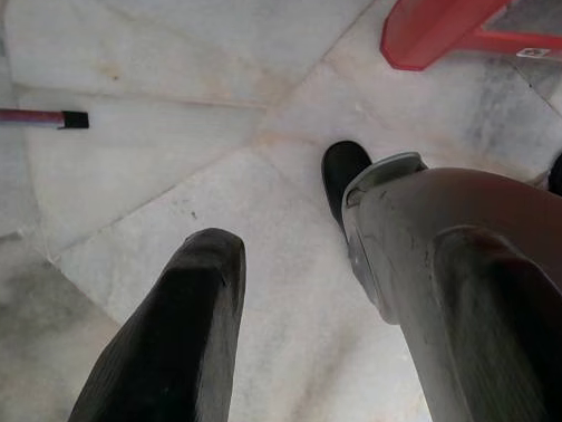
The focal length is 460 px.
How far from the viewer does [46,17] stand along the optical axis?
62.3cm

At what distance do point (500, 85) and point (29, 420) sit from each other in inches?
33.01

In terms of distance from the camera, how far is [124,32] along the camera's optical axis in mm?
618

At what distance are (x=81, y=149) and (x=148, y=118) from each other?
0.103m

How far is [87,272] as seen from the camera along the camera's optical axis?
66.2cm

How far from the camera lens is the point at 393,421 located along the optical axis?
2.149ft

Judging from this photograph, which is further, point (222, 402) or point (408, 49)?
point (408, 49)

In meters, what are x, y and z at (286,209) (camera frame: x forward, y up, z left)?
(0.633, 0.002, -0.008)

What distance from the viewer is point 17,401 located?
2.289 feet

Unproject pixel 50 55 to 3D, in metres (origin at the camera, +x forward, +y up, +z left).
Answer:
(0.628, 0.209, 0.310)

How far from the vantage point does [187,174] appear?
63.5cm

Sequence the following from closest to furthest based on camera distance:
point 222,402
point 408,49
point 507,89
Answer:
point 222,402 → point 408,49 → point 507,89

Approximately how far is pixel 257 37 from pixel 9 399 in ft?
2.112

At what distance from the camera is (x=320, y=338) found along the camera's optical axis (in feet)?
2.126

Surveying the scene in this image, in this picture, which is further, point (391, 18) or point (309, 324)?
point (309, 324)

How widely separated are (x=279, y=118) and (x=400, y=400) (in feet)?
1.444

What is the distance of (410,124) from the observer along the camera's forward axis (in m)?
0.607

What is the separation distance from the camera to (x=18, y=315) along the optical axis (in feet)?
2.226

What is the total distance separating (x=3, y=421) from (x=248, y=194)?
20.18 inches

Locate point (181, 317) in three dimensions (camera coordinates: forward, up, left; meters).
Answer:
(0.066, -0.015, 0.014)

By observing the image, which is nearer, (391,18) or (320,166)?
(391,18)

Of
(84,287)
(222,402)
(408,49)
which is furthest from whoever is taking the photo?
(84,287)

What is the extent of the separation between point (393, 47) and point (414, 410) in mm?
508
